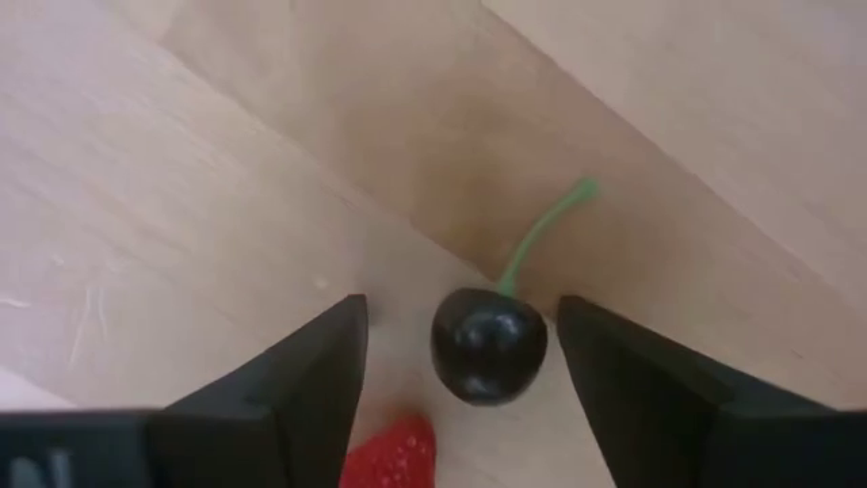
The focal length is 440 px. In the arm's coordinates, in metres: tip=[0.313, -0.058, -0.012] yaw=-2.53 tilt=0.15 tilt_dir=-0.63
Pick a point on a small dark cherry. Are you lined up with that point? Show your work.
Small dark cherry: at (489, 344)
Spot straight below the gripper: (477, 319)
Offset right in the image ≈ 0.002 m
Offset up in the image ≈ -0.002 m
Image right, in the arm's axes = (cos(yaw), sin(yaw)) = (cos(-2.53), sin(-2.53)) = (-0.819, -0.574)
Image up, in the arm's axes = (-sin(yaw), cos(yaw)) = (0.574, -0.819)
Move = offset right * image right + offset up * image up = 0.002 * (-0.819, -0.574) + (-0.002) * (0.574, -0.819) = (-0.003, 0.000) m
New position = tip + move = (0.313, -0.058) + (-0.003, 0.000) = (0.310, -0.058) m
Length of the move = sqrt((-0.003)^2 + 0.000^2) = 0.003 m
Lined up (within 0.02 m)? 0.003 < 0.02, so yes
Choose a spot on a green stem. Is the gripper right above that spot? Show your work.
Green stem: at (585, 191)
Spot straight below the gripper: (477, 319)
Offset right in the image ≈ 0.025 m
Offset up in the image ≈ 0.031 m
Image right, in the arm's axes = (cos(yaw), sin(yaw)) = (cos(-2.53), sin(-2.53)) = (-0.819, -0.574)
Image up, in the arm's axes = (-sin(yaw), cos(yaw)) = (0.574, -0.819)
Move = offset right * image right + offset up * image up = 0.025 * (-0.819, -0.574) + 0.031 * (0.574, -0.819) = (-0.003, -0.040) m
New position = tip + move = (0.313, -0.058) + (-0.003, -0.040) = (0.310, -0.098) m
Length of the move = sqrt((-0.003)^2 + (-0.040)^2) = 0.040 m
Lined up (within 0.02 m)? 0.040 >= 0.02, so no
